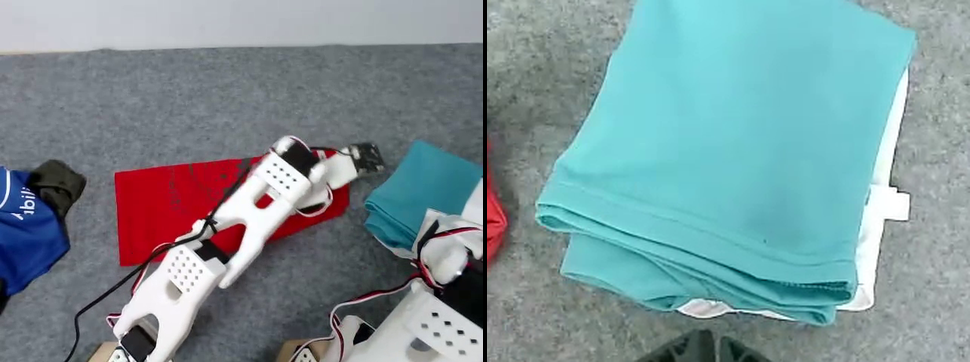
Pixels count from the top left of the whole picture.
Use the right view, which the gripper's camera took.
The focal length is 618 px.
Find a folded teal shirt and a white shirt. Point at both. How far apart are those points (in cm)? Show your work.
Folded teal shirt: at (732, 139), depth ~ 29.3 cm
White shirt: at (895, 205), depth ~ 30.8 cm
Gap in the image plane ~ 8.6 cm
Depth gap = 30.8 - 29.3 = 1.5 cm
Straight-line distance = sqrt(gap in the image plane**2 + depth gap**2) = sqrt(8.6**2 + 1.5**2) = 8.7 cm
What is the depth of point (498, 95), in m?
0.316
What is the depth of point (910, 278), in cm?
33.3
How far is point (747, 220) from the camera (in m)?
0.282
